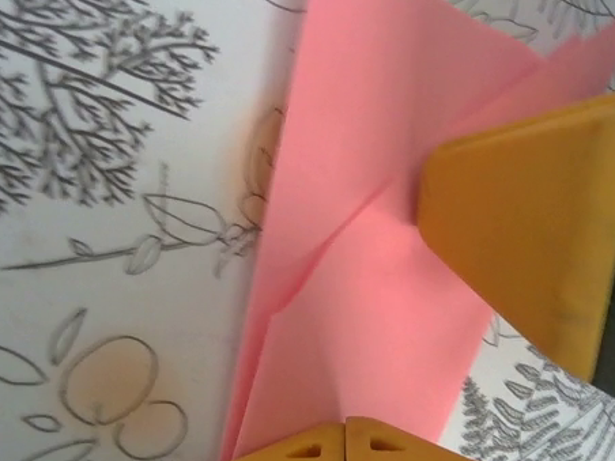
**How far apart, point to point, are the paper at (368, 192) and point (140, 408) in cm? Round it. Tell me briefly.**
Just about 5 centimetres.

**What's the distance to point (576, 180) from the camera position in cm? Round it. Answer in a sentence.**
The camera is 7 centimetres from point (576, 180).

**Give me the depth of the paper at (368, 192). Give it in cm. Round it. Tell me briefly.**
Around 9 centimetres.

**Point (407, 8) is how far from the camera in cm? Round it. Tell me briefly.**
Looks like 9 centimetres.

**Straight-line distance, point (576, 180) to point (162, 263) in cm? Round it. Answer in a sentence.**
It comes to 6 centimetres.

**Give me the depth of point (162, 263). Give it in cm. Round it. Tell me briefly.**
Estimated at 8 centimetres.

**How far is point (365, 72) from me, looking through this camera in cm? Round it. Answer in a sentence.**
The depth is 9 centimetres.

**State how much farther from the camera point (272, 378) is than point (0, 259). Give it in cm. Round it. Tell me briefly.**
2 centimetres farther.

